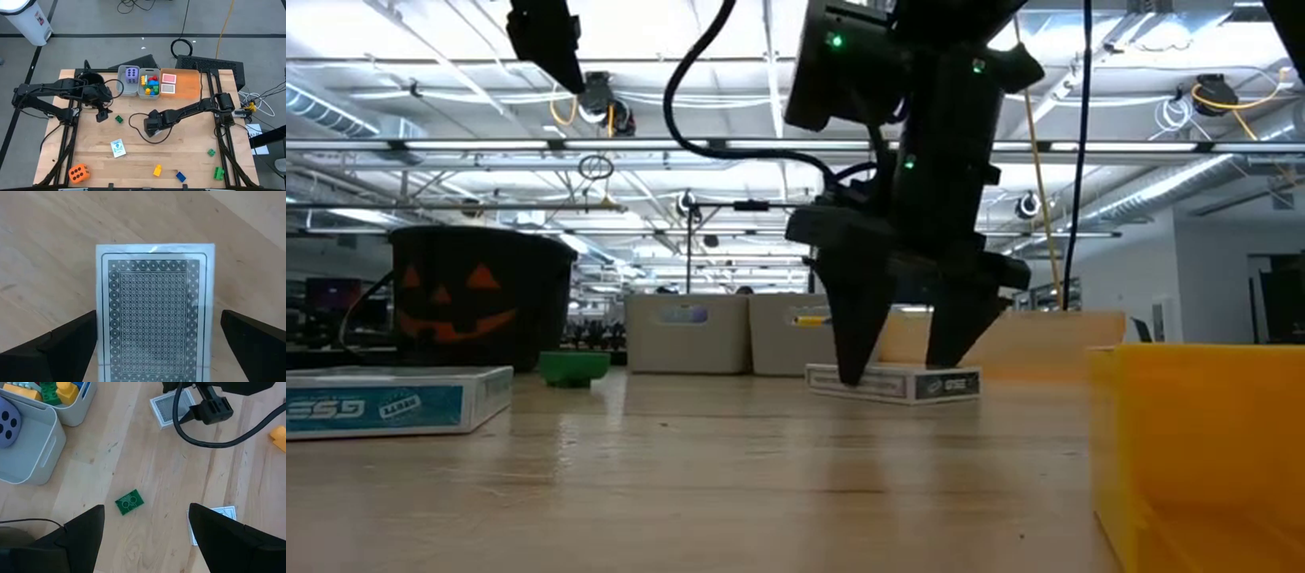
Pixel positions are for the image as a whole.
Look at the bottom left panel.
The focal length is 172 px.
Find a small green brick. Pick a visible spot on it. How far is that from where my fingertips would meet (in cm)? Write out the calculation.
Where the fingertips would meet: at (146, 509), depth: about 11.0 cm
Small green brick: at (128, 502), depth: about 32.4 cm
Ahead = object depth - fingertip depth = 32.4 - 11.0 = 21.4 cm
Right of the fingertips: about -1.2 cm
Down from the fingertips: about 2.5 cm
Total distance = sqrt(ahead^2 + right^2 + down^2) = sqrt(21.4^2 + (-1.2)^2 + 2.5^2) = 21.6 cm
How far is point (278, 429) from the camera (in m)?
0.358
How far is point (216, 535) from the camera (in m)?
0.077
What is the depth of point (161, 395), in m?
0.383
